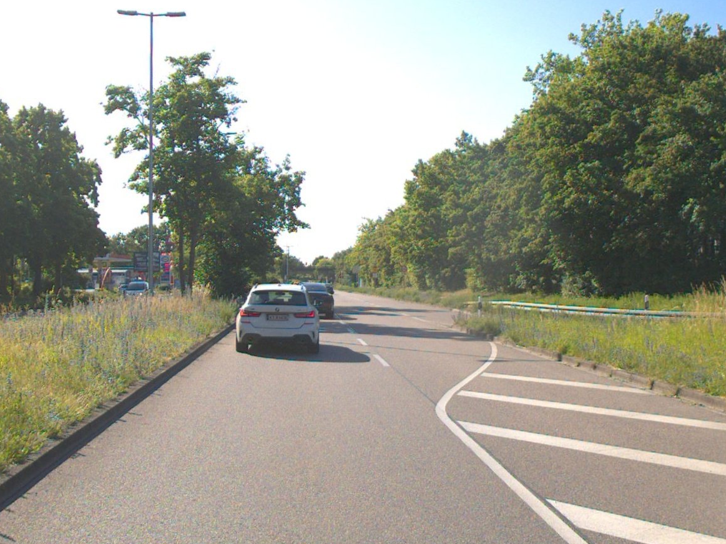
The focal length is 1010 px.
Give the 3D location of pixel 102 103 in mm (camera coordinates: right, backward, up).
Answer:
(-10943, -42156, 6743)

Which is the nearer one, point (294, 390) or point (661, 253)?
point (294, 390)

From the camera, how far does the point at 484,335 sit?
2964cm

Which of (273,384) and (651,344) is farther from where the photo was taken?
(651,344)

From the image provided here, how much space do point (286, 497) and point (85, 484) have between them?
1599 mm

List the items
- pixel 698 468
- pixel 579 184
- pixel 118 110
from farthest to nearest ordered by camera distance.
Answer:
pixel 579 184
pixel 118 110
pixel 698 468

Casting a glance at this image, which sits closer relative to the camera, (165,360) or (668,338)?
(165,360)

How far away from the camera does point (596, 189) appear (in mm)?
52277

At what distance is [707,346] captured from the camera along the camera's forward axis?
710 inches

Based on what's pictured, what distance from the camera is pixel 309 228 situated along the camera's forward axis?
236 ft

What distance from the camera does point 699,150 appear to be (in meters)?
43.1

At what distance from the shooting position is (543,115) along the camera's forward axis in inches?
2164

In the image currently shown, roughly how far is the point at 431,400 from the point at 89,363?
4552mm

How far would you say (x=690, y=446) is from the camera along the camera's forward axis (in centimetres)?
990

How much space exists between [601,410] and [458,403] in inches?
70.2

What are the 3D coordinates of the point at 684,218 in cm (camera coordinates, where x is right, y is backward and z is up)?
(1429, -4523, 230)

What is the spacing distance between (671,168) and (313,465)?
37.7 metres

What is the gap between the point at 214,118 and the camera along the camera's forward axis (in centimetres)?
4151

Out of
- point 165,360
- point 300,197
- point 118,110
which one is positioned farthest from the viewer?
point 300,197

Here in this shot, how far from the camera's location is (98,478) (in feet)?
25.2

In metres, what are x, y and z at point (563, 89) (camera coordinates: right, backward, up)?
(11.81, -59.78, 10.24)

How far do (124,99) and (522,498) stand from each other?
129ft

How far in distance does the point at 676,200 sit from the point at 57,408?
136 feet
